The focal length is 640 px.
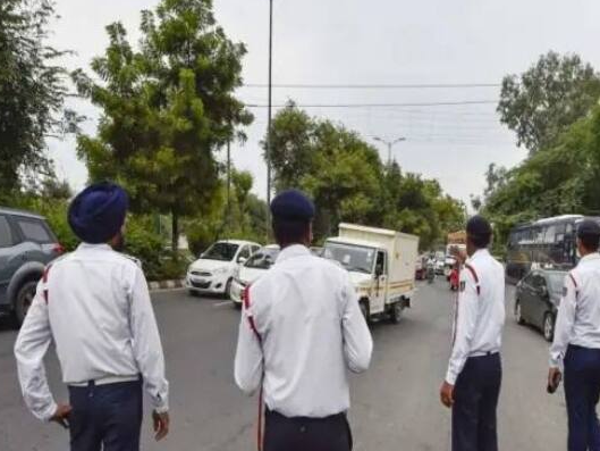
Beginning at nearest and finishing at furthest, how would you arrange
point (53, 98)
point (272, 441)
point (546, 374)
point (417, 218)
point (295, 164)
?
point (272, 441), point (546, 374), point (53, 98), point (295, 164), point (417, 218)

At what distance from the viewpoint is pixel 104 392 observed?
2.83 meters

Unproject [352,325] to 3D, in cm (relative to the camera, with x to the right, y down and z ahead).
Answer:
(22, 42, 269)

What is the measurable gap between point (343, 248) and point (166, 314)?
4199 mm

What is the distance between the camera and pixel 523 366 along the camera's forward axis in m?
9.87

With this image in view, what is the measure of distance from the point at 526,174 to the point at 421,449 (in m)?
44.3

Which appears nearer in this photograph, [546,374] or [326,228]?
[546,374]

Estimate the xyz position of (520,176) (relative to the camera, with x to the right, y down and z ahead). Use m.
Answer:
(16.06, -3.55, 47.10)

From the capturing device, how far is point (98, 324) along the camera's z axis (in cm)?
284

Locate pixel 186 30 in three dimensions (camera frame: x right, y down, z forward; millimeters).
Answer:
(-3792, -6503, 21417)

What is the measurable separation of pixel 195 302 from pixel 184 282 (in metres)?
6.42

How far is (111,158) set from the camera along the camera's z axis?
21449mm

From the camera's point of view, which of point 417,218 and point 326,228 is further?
point 417,218

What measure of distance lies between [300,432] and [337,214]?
3812 cm

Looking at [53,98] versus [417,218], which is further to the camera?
[417,218]

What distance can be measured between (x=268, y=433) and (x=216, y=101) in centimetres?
2041

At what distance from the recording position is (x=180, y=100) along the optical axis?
2054 cm

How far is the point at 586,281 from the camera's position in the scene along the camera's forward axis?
173 inches

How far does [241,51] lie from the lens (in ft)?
72.7

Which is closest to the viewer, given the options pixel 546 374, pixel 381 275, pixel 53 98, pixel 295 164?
pixel 546 374

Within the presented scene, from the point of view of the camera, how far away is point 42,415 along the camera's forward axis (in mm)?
2937

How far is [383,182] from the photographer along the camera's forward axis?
157 feet

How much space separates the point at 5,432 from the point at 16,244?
17.6 feet
